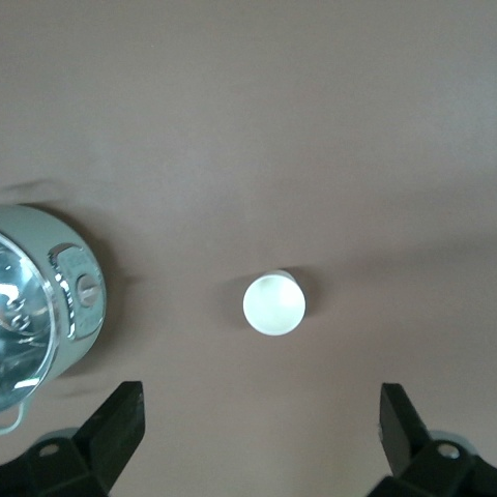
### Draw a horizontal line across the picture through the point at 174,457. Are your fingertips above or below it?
The fingertips appear above the point at 174,457 in the picture.

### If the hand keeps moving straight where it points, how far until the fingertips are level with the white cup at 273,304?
Close to 0.344 m.

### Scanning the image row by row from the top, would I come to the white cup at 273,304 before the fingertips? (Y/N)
Y.

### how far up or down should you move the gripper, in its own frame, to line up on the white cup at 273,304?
Move 0.034 m down.

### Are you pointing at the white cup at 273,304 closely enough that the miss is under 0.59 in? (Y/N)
N

